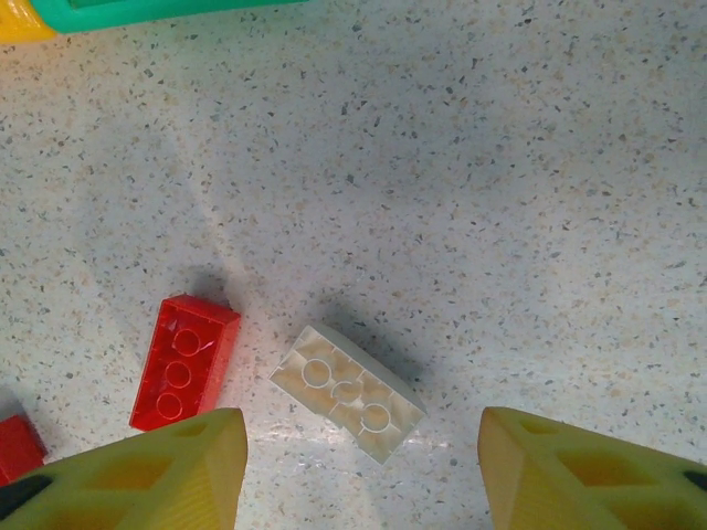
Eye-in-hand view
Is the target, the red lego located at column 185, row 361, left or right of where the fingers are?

left

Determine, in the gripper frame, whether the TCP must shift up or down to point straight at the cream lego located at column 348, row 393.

down

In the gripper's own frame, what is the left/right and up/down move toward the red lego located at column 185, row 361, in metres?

0.079 metres left; 0.052 metres down

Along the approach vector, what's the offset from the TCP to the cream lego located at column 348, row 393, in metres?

0.076 metres

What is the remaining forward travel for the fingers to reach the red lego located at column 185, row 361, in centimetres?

8.9 centimetres

